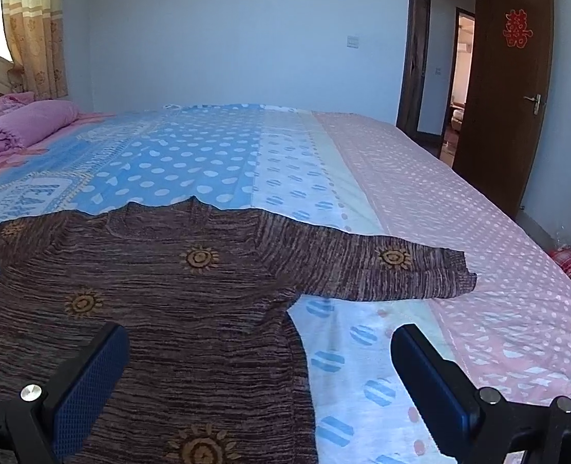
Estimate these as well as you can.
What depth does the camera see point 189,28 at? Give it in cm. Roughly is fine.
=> I'd say 187cm.
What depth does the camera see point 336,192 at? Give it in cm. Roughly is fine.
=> I'd say 61cm.
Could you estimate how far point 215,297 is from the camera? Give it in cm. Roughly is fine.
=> Point 215,297 sits about 33cm away.
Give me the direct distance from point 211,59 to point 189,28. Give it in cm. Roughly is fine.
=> roughly 31cm
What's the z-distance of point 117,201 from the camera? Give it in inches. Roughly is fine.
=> The depth is 21in.
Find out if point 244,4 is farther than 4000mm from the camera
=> No
